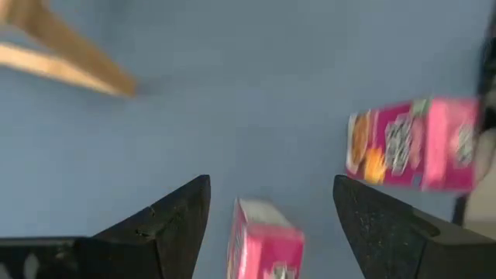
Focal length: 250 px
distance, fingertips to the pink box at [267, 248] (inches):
3
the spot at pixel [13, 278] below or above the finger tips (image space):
below
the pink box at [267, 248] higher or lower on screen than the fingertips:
lower
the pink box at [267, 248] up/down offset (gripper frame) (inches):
3 down
